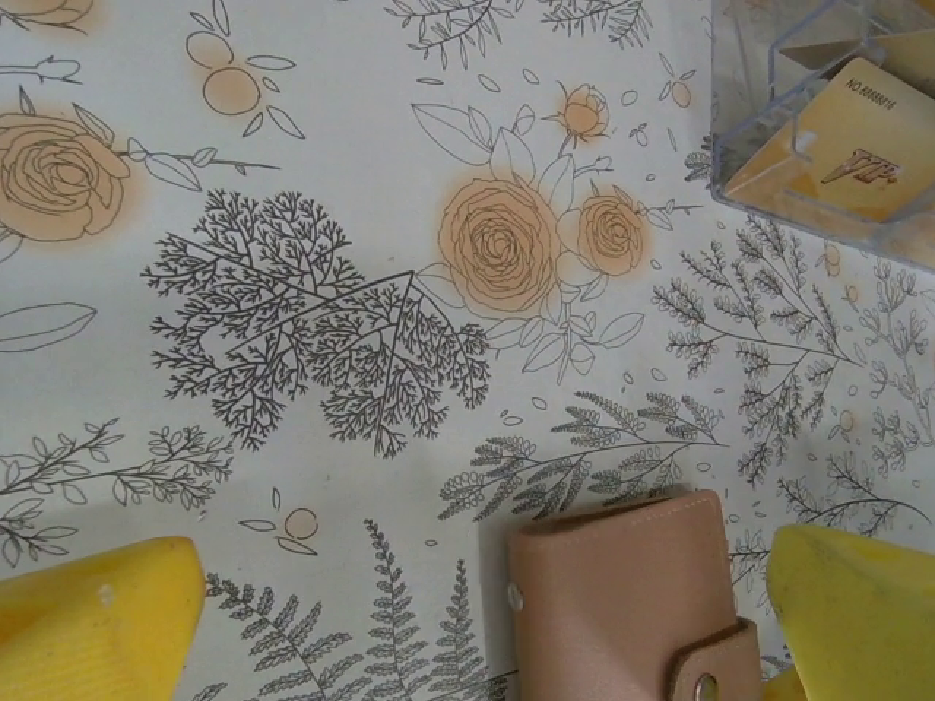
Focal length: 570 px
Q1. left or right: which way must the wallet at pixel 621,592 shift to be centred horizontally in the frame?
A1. left

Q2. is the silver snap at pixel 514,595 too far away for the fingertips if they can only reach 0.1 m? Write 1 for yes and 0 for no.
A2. 0

